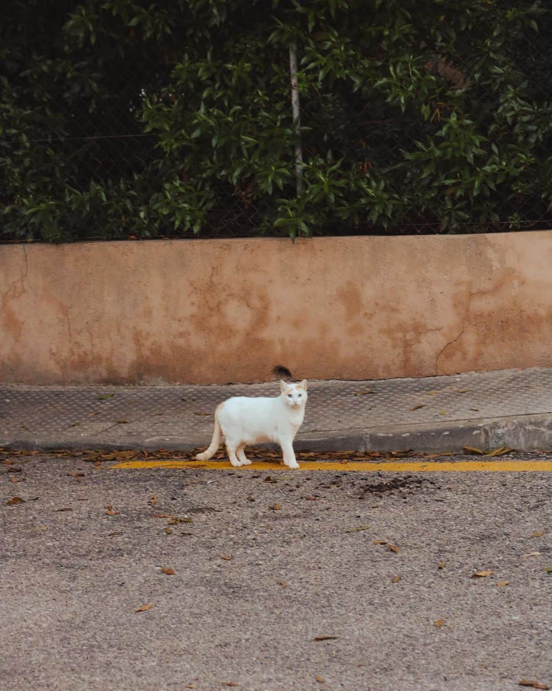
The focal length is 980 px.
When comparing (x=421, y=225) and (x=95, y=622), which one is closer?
(x=95, y=622)

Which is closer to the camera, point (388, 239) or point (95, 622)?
point (95, 622)

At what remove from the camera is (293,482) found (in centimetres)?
539

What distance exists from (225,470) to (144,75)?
3667 mm

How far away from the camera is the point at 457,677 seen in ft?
10.2

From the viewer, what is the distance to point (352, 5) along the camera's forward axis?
717cm

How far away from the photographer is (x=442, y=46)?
7.29 metres

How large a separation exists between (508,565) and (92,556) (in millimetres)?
1804

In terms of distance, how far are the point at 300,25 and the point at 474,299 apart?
243cm

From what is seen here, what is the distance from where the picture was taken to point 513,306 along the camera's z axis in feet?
23.2

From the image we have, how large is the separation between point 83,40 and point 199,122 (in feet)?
3.74

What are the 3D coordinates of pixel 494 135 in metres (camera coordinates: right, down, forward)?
(1.64, -1.58, 7.39)

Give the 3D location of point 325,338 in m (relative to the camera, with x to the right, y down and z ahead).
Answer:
(0.37, -0.05, 7.27)

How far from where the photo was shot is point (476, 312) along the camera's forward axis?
7.10 meters

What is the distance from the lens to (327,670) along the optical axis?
321 cm

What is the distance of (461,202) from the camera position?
7.26 m

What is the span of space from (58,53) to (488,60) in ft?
11.3

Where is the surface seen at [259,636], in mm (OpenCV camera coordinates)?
(-57, 1030, 3484)

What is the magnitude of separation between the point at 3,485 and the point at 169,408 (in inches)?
65.6

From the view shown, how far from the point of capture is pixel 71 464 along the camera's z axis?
19.8ft

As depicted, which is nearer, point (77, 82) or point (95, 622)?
point (95, 622)
